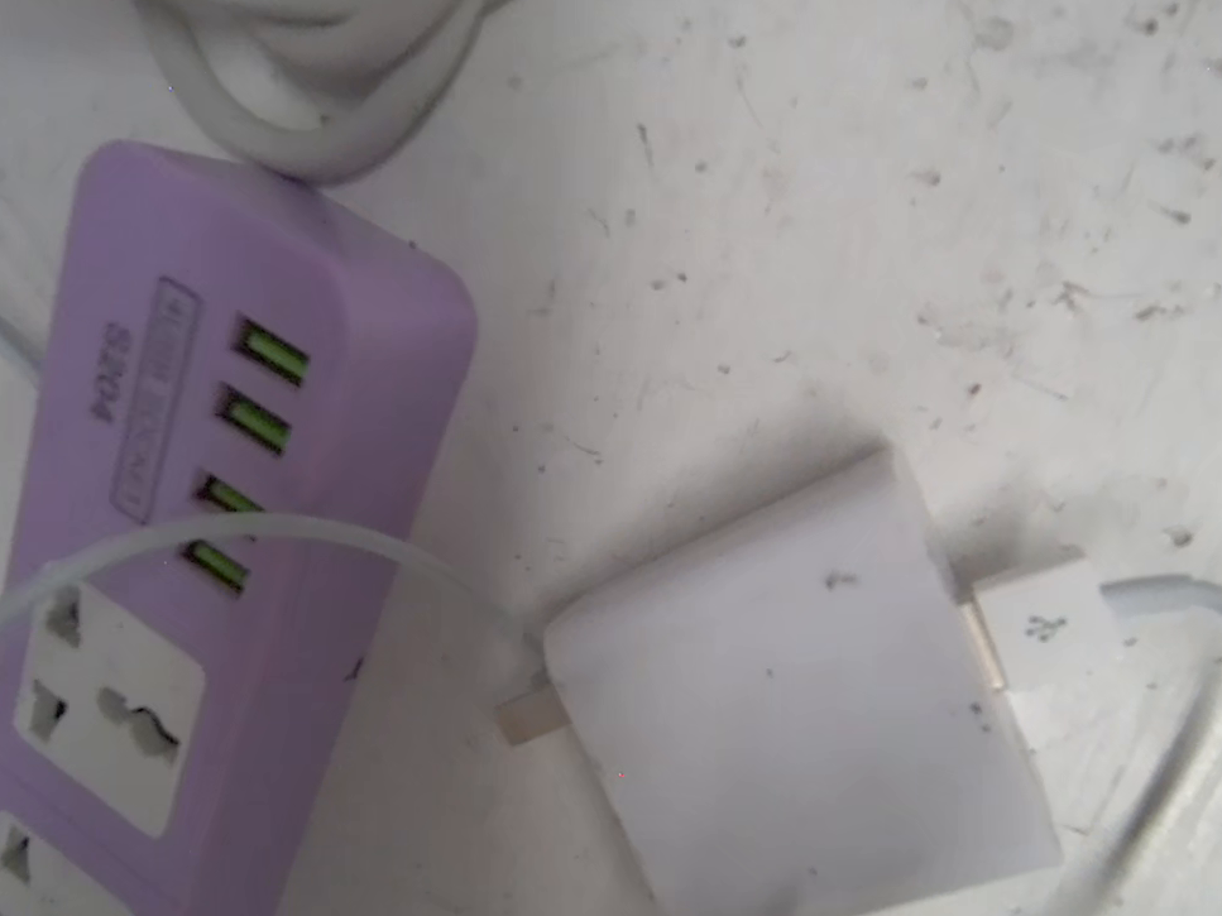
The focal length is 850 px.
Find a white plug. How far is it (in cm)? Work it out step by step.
Location: (800, 714)
Edge pixels: (712, 535), (870, 911)
Size in the image = √((870 - 712)² + (911 - 535)²) = 408 px
Physical size ≈ 4.9 cm
Depth = focal length × physical size / size in the image = 850 × 4.9 / 408 = 10.2 cm
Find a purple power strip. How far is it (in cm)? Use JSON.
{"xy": [209, 647], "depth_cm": 13.0}
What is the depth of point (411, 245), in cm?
13.6
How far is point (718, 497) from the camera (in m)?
0.130
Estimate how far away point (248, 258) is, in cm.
11.3
